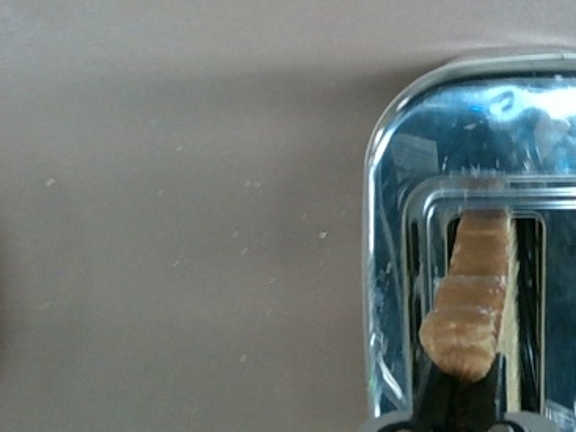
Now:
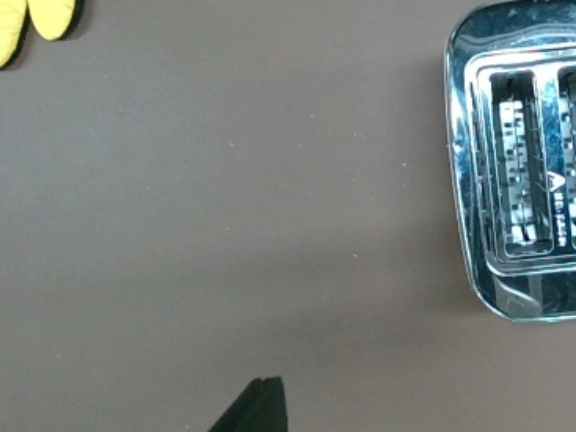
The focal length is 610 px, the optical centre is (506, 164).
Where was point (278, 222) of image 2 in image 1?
[128, 302]
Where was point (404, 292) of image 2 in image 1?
[315, 410]
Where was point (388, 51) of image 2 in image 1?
[304, 58]
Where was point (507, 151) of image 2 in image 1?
hidden
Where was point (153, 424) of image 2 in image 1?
out of view
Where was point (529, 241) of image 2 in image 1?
out of view
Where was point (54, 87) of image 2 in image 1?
out of view
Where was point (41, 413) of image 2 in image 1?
out of view
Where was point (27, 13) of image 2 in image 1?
out of view
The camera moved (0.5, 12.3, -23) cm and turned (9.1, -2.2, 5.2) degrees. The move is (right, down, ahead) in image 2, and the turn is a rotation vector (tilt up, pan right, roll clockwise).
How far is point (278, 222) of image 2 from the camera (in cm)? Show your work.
Match in image 1: (128, 302)
Lens distortion: small
Corrected for the turn = (128, 302) rotated by (-9.1, 2.2, -5.2) degrees = (159, 439)
Shift in y = 439 − 222 = 217 px
Pixels from centre = 439 − 164 = 275 px
Depth = (focal length × move down − pixels from centre × move ahead) / shift = (610 × 12.3 − 275 × (-23)) / 217 = (7503 − (-6325)) / 217 = 13828 / 217 = 63.7 cm
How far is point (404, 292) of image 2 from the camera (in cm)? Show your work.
Match in image 1: (315, 410)
Lens distortion: small
Corrected for the turn = (315, 410) rotated by (-9.1, 2.2, -5.2) degrees = (355, 545)
Shift in y = 545 − 292 = 253 px
Pixels from centre = 545 − 164 = 381 px
Depth = (focal length × move down − pixels from centre × move ahead) / shift = (610 × 12.3 − 381 × (-23)) / 253 = (7503 − (-8763)) / 253 = 16266 / 253 = 64.3 cm
